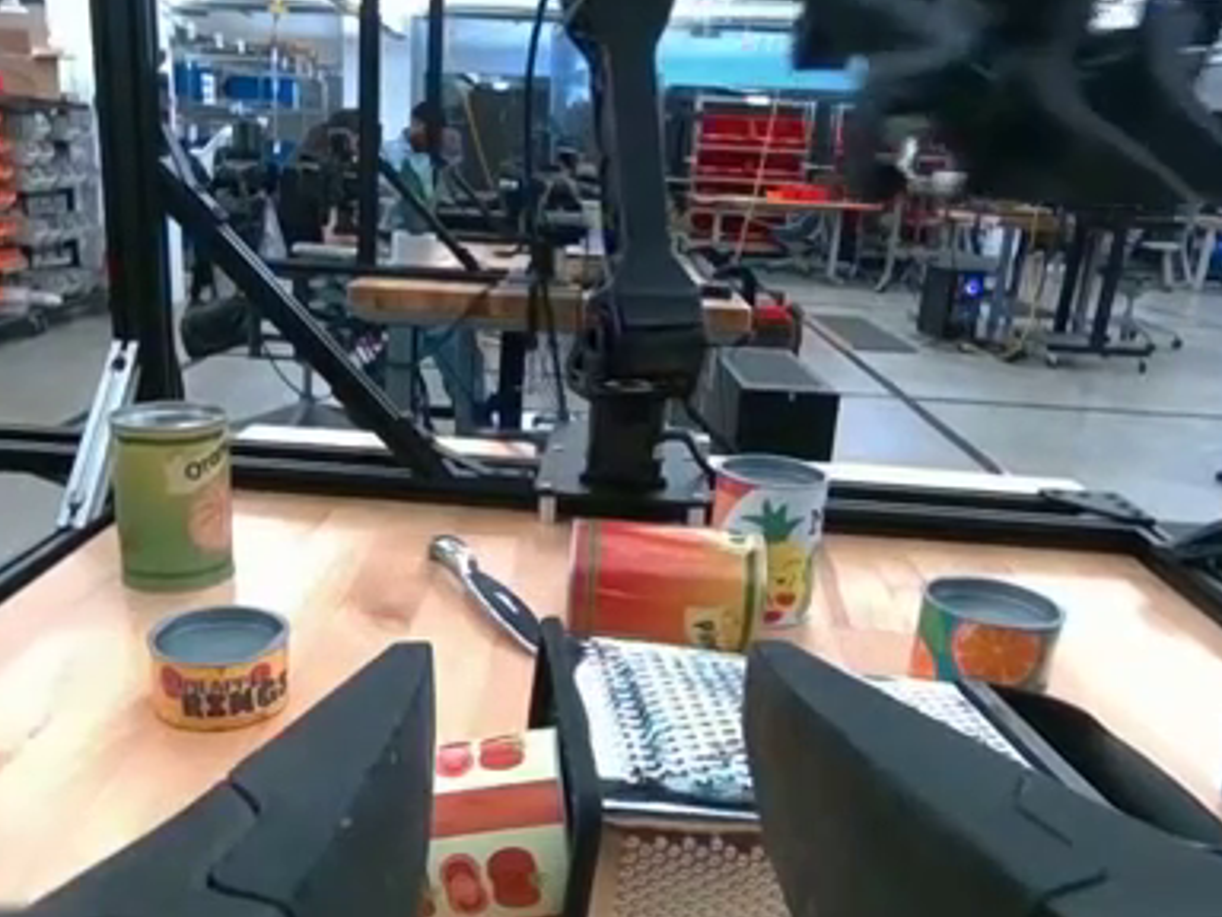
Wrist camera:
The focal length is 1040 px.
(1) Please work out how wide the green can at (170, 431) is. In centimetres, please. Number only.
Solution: 6.3
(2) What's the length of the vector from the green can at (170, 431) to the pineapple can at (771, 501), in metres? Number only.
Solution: 0.336
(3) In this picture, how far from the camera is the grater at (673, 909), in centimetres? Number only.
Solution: 31.0
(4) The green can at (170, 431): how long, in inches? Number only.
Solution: 4.3
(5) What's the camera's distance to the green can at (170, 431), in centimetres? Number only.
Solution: 57.2
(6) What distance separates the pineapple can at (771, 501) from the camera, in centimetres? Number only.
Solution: 57.5
